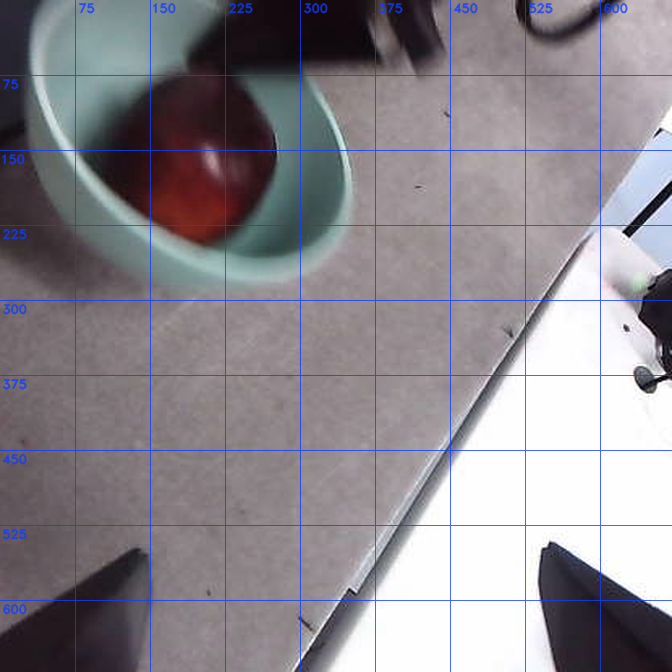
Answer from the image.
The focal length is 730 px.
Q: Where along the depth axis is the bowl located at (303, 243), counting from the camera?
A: 0.303 m
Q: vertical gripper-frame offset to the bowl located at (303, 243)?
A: 0.021 m up
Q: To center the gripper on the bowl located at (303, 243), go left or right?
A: Left
